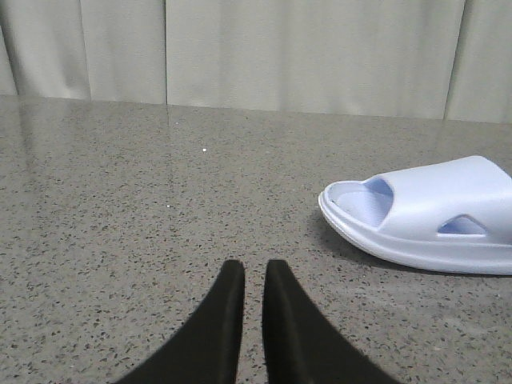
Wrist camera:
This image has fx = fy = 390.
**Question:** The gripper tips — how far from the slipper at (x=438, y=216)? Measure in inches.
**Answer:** 7.2 inches

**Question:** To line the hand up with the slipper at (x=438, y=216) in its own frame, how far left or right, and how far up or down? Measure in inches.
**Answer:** right: 4.7 inches; down: 1.7 inches

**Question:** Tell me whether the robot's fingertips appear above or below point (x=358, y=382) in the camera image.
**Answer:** above

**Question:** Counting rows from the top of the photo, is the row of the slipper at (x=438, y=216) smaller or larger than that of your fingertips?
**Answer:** smaller

